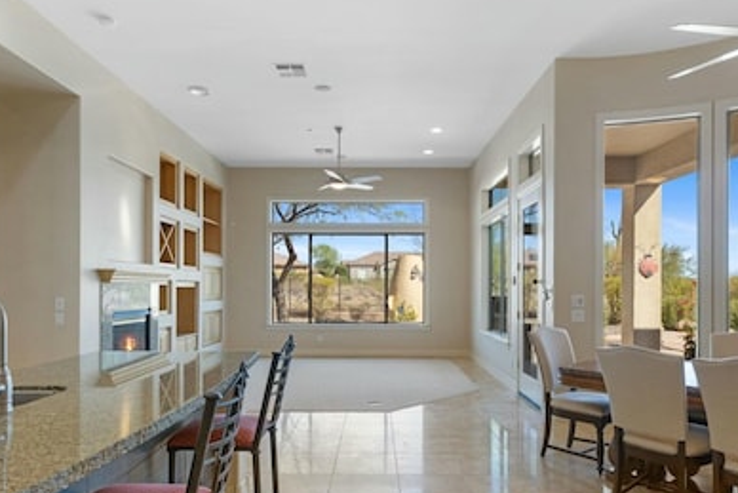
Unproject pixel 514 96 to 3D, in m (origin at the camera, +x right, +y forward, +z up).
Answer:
(1.61, 6.31, 1.65)

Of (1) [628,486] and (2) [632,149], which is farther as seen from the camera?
(2) [632,149]

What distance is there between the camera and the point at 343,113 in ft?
22.7

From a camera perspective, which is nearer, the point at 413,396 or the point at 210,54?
the point at 210,54

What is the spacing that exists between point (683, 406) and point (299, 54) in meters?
4.09

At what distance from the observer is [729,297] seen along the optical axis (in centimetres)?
470

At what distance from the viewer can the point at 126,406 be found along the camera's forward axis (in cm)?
188

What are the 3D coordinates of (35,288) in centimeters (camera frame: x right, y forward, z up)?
(-288, 482, -37)

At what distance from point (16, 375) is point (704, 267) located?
5074 mm

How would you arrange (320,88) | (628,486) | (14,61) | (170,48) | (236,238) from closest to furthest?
(628,486)
(14,61)
(170,48)
(320,88)
(236,238)

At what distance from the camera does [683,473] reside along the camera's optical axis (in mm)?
2931

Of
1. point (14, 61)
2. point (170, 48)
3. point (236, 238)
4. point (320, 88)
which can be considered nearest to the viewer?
point (14, 61)

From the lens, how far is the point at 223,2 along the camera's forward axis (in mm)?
4206

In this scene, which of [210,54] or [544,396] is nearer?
[544,396]

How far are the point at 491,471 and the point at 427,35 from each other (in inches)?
136

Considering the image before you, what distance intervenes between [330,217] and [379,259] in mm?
1175

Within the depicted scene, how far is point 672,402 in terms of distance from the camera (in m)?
2.96

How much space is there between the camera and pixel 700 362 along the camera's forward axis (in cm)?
273

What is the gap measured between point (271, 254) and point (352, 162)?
2196 millimetres

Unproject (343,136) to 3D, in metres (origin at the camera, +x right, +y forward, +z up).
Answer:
(-0.36, 7.97, 1.53)

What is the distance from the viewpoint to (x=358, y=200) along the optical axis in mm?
10150

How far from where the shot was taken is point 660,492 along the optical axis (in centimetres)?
347

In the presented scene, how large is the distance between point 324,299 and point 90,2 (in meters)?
6.68
